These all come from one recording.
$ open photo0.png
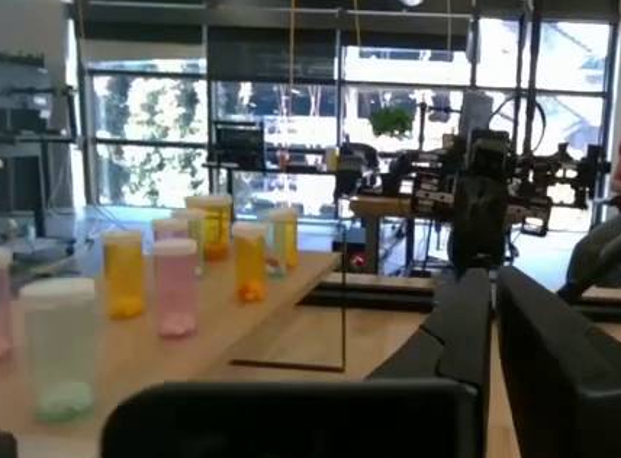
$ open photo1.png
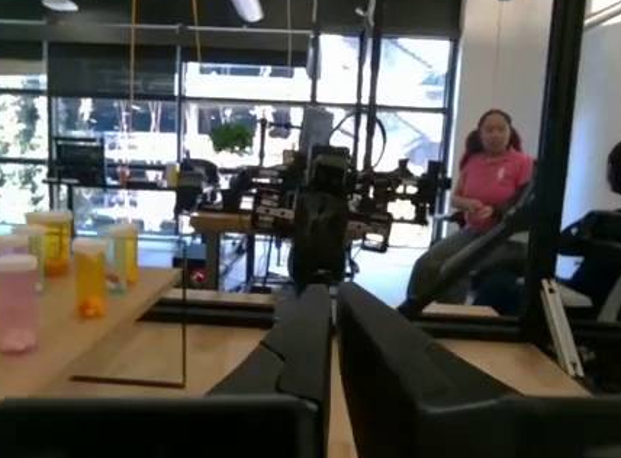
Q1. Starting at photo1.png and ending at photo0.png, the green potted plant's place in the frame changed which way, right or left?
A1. right

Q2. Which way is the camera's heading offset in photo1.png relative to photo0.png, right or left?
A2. right

